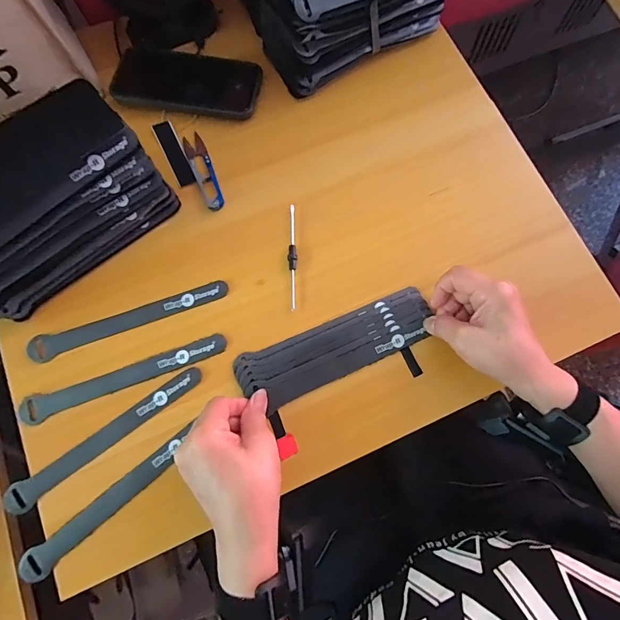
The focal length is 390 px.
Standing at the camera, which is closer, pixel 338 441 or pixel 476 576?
pixel 476 576

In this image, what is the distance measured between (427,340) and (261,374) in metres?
0.166

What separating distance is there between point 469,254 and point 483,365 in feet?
0.465

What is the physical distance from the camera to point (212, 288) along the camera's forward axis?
41.2 cm

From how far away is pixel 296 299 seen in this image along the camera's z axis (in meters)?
0.402

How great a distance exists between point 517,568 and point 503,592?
0.019m

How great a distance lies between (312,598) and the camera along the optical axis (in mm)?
395

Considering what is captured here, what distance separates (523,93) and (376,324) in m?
0.996

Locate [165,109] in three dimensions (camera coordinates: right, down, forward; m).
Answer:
(-0.166, -0.234, 0.465)

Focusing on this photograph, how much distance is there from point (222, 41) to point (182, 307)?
339 mm

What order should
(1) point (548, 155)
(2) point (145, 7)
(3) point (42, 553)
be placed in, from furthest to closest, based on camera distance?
(1) point (548, 155) > (2) point (145, 7) > (3) point (42, 553)

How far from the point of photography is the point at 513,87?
1000 millimetres

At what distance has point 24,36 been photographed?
37.0 centimetres

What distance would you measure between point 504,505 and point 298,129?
18.68 inches

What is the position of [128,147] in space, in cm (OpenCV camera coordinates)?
(-16.2, -14.8, 36.5)

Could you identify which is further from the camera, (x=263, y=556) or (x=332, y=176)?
(x=332, y=176)

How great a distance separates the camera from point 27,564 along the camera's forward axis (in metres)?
0.362

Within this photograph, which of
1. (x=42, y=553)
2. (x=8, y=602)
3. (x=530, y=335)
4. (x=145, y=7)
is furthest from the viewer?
(x=145, y=7)

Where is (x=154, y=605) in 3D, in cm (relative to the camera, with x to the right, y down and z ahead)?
(-30.8, 59.2, 82.8)

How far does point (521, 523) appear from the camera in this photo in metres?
0.403

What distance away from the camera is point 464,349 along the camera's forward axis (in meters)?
0.332

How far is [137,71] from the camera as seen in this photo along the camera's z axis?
502 millimetres

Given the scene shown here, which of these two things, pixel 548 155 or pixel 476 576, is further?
pixel 548 155
